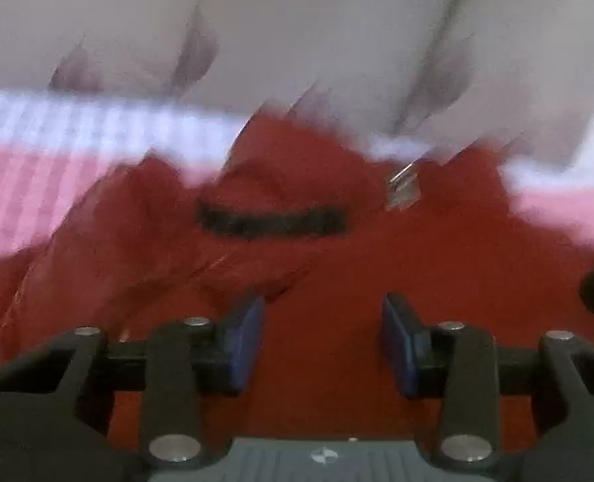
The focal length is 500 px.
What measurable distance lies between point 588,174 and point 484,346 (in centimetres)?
60.6

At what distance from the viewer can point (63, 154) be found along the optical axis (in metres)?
0.396

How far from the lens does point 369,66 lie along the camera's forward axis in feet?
1.525

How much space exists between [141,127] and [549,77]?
1.411 feet

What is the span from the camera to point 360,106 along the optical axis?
19.48 inches

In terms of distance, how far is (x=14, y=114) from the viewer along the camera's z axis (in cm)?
42.8

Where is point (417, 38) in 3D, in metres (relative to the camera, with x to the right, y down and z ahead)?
(0.117, -0.198, 0.452)

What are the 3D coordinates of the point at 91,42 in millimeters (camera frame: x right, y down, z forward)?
(-206, -190, 436)

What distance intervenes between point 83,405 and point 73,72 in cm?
46.9

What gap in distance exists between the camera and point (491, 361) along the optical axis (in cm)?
8.4

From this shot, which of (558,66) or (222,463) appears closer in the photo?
(222,463)

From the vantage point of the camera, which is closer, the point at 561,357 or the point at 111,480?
the point at 111,480

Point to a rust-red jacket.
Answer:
[462, 274]

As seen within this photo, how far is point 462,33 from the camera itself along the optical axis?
0.438 meters

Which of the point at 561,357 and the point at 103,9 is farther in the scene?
the point at 103,9

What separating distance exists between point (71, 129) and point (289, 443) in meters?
0.441

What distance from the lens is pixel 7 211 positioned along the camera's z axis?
0.319 m

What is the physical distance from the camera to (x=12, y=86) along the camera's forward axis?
45.3cm
